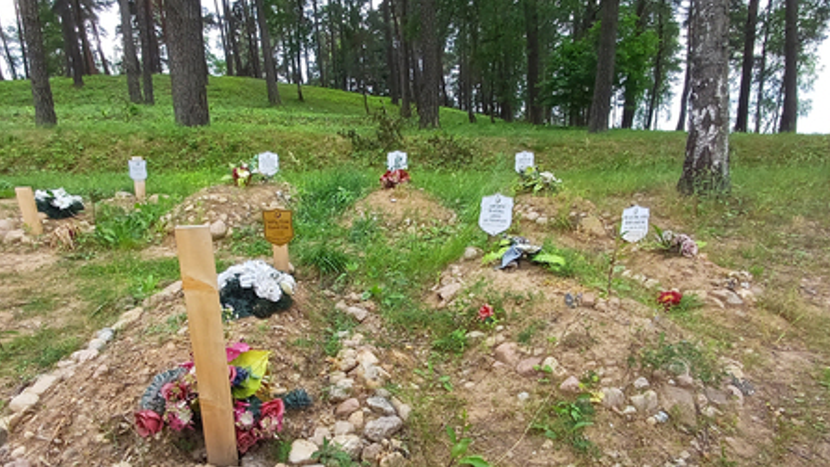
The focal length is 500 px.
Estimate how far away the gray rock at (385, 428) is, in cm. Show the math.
Edges: (363, 434), (403, 421)
Physical size parallel to the image plane ≈ 18.4 cm
Size in pixels = √((403 − 363)² + (434 − 421)²) = 42 px
Depth = focal length × physical size / size in pixels = 500 × 18.4 / 42 = 219.0 cm
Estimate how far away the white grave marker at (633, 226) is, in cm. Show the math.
Edges: (634, 205), (634, 243)
Physical size parallel to the image plane ≈ 26.5 cm
Size in pixels = 243 − 205 = 38 px
Depth = focal length × physical size / size in pixels = 500 × 26.5 / 38 = 348.7 cm
